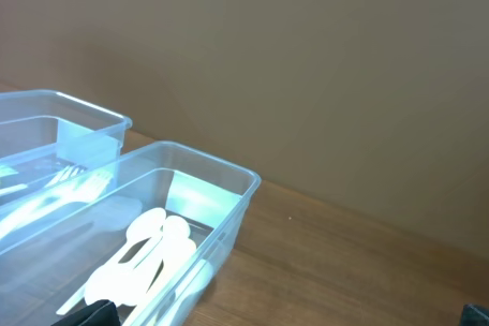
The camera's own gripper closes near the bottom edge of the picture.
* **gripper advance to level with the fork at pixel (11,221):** 227 millimeters
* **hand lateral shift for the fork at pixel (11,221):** Left: 278 millimeters
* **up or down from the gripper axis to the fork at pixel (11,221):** Down
